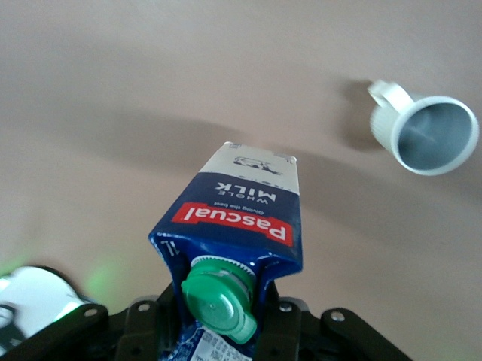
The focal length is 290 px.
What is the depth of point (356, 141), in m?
0.41
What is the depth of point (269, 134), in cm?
42.5
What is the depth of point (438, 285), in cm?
48.9
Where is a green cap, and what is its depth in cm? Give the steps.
Location: (219, 301)
Edge pixels: (186, 277), (251, 309)
Apparent size = sqrt((251 - 186)^2 + (309 - 277)^2) = 72 px
True size ≈ 2.8 cm
Depth = focal length * true size / apparent size = 290 * 2.8 / 72 = 11.3 cm
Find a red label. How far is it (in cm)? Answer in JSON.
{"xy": [230, 222], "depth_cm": 12.3}
